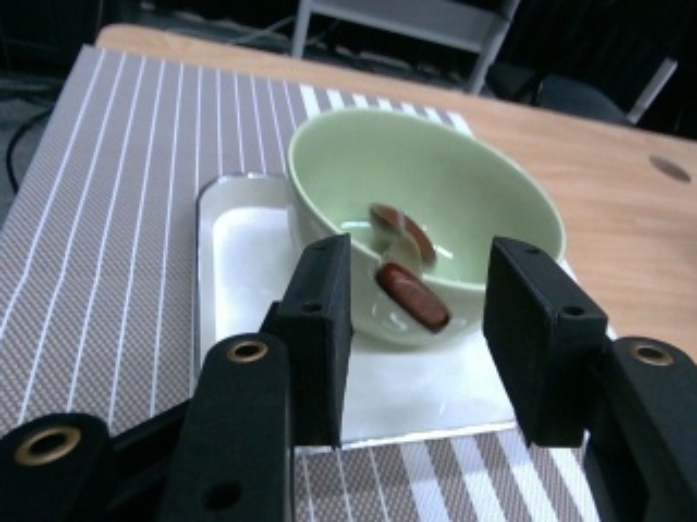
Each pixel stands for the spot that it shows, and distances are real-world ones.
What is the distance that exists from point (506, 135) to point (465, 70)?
2.022 metres

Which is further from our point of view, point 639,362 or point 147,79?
point 147,79

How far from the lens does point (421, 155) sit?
0.807ft

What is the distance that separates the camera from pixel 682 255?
355mm

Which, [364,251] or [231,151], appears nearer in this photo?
[364,251]

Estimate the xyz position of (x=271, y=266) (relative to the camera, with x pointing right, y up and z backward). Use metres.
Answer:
(-0.037, -0.003, -0.231)

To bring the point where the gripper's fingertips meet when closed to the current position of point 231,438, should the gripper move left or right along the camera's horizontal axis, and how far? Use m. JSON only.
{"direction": "left", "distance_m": 0.030}

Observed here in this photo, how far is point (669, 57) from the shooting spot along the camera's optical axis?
2.753ft

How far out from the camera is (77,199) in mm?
234

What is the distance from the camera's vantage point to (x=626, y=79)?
7.352ft

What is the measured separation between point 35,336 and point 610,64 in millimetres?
2616

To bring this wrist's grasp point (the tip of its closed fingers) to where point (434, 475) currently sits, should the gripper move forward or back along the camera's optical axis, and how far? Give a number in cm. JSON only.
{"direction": "forward", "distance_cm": 6.4}

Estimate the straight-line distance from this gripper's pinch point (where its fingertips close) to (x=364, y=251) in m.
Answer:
0.043

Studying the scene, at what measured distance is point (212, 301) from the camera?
0.204 m

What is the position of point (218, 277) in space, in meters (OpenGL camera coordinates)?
(-0.058, -0.007, -0.218)

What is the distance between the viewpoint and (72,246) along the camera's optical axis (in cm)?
21.3

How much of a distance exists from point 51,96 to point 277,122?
1.238 m

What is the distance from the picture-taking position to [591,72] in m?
2.211

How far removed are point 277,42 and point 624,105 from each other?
1757mm

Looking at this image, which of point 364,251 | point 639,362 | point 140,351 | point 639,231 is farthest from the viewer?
point 639,231

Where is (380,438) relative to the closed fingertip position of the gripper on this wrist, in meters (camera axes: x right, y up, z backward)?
(-0.005, -0.054, -0.052)

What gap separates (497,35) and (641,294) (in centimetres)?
174.6

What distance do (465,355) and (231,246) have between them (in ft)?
0.405

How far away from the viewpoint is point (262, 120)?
333 millimetres

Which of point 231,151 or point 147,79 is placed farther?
point 147,79

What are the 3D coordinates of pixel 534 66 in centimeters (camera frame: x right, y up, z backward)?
(88.3, 92.3, -218.1)

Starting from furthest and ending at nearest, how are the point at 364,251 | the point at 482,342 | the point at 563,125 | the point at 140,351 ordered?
the point at 563,125
the point at 482,342
the point at 140,351
the point at 364,251
